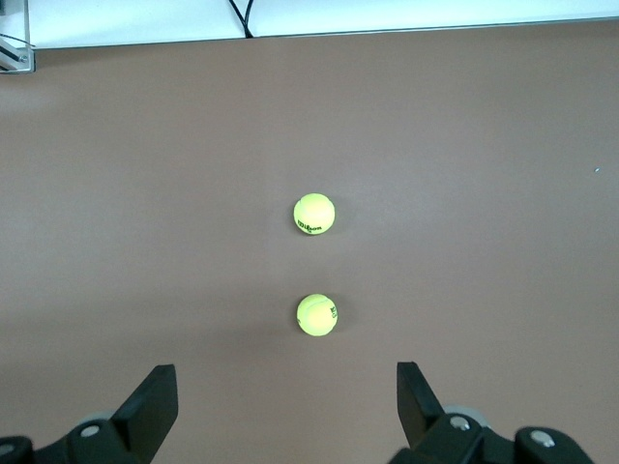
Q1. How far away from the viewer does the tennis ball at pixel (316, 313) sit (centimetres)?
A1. I'd estimate 60.1 cm.

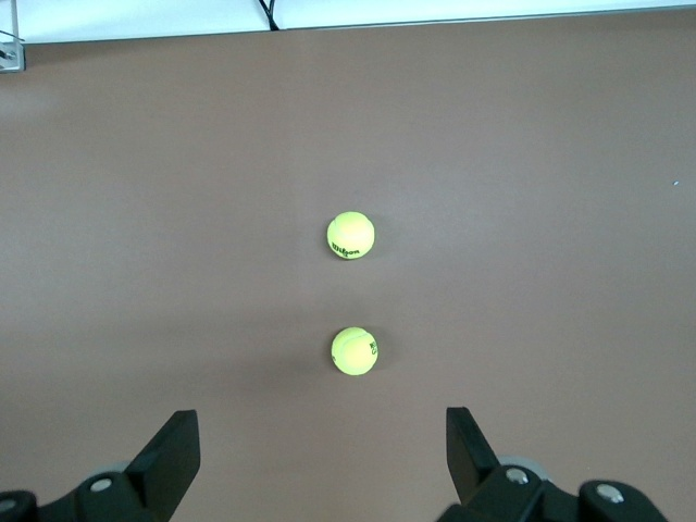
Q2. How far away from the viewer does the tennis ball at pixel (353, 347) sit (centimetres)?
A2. I'd estimate 59.1 cm.

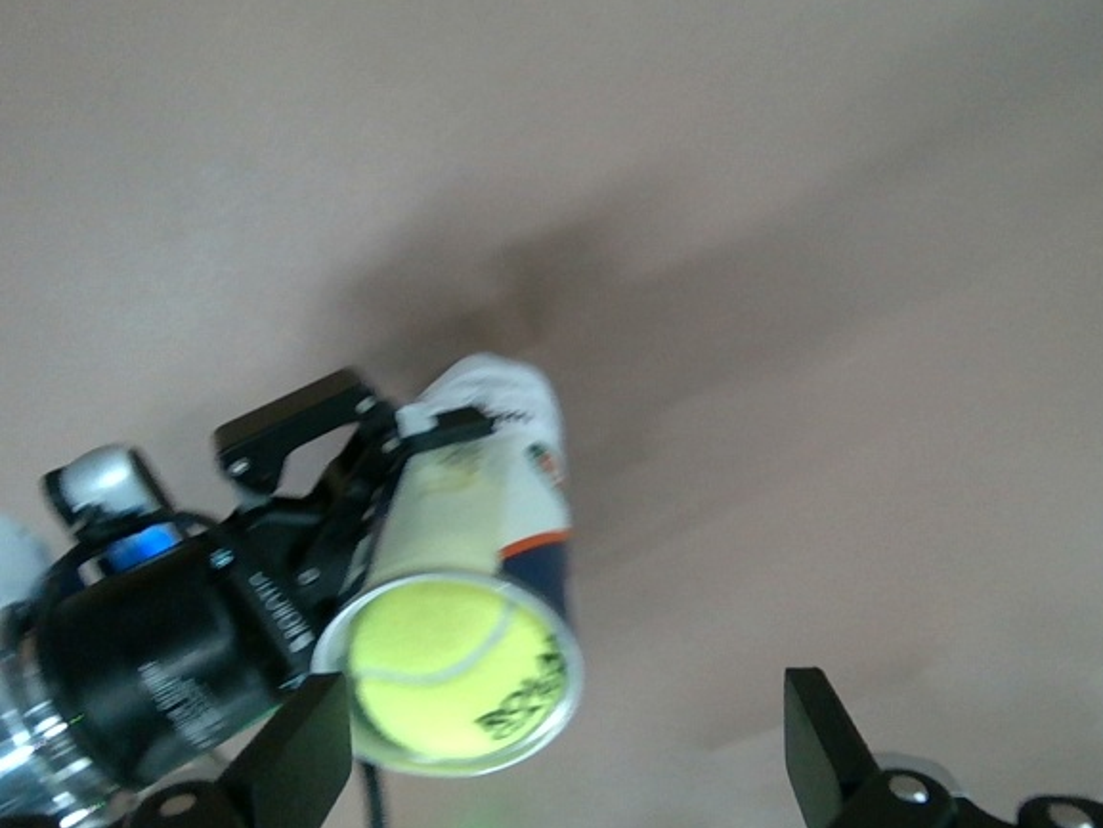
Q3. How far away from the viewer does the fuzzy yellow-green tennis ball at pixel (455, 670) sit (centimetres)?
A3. I'd estimate 21.6 cm.

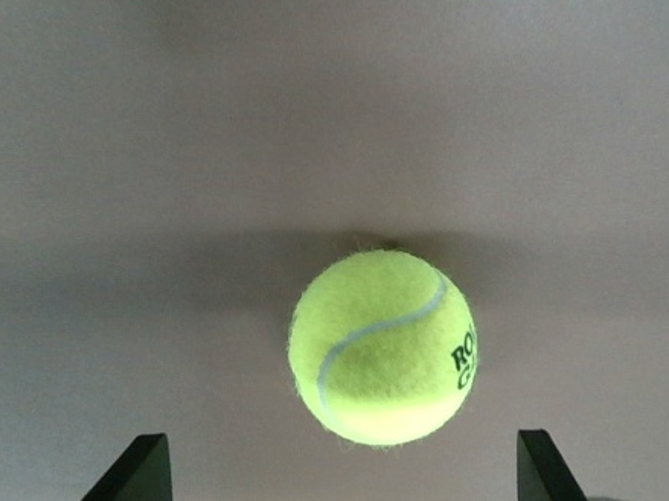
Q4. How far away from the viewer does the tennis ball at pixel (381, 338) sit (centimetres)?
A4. I'd estimate 18.7 cm.

